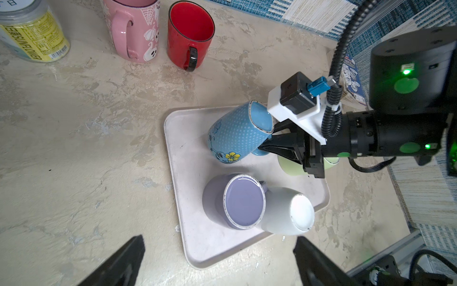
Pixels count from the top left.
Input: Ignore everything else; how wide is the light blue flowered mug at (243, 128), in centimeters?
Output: Probably around 7.0 centimeters.
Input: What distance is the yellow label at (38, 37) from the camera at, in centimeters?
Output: Depth: 23.4 centimeters.
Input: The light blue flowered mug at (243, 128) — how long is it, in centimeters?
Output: My estimate is 10.9 centimeters.
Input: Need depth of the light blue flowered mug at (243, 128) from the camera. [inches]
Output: 8.9 inches from the camera.
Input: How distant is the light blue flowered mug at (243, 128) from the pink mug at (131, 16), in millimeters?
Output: approx 223 millimeters
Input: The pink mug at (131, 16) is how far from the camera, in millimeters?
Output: I'd estimate 233 millimeters.
